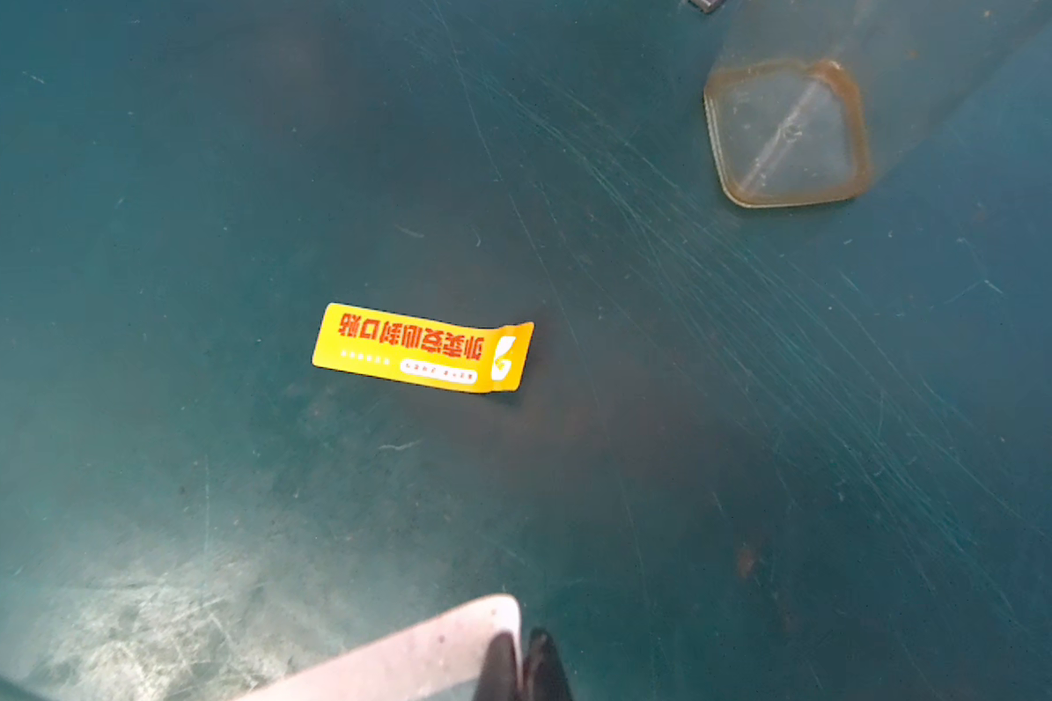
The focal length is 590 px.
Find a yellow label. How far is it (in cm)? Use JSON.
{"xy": [416, 351], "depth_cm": 20.4}
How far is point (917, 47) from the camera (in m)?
0.146
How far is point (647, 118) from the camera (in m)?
0.226
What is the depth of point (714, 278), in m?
0.209
